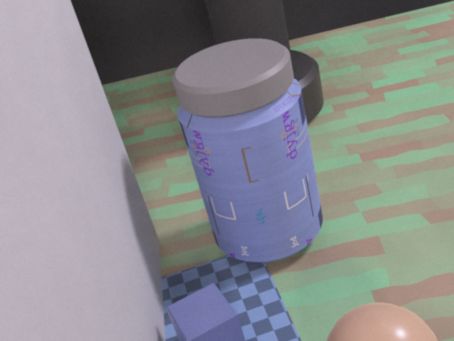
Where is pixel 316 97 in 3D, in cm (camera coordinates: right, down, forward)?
(6.4, -5.2, 41.4)

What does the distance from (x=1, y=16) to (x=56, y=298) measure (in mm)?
78

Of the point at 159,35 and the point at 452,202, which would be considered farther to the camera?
the point at 159,35

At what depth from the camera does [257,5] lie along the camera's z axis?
377 millimetres

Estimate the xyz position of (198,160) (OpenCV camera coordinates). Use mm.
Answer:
(-13, -5, 277)

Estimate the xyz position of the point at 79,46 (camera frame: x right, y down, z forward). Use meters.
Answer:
(-0.065, -0.055, 0.258)

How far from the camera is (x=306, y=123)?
0.282 metres

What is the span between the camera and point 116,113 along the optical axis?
0.508m

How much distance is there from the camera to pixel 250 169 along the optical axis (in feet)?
0.875

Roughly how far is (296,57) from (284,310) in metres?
0.221

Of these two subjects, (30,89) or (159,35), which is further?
(159,35)

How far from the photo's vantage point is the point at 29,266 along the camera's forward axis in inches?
5.19

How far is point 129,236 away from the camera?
0.256 metres

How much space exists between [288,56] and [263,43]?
0.021m

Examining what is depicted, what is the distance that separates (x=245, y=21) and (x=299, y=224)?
0.155 meters

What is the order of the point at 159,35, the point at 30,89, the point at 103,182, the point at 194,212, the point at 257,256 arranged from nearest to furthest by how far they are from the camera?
the point at 30,89 < the point at 103,182 < the point at 257,256 < the point at 194,212 < the point at 159,35

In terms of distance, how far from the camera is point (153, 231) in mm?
329

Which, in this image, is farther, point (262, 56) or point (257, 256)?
point (257, 256)

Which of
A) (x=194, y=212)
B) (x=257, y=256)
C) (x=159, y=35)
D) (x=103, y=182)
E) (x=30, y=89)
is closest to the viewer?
(x=30, y=89)

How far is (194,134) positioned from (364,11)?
0.398m

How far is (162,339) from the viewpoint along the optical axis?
10.62 inches

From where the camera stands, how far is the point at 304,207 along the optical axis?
0.950ft

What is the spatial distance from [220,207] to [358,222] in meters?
0.082
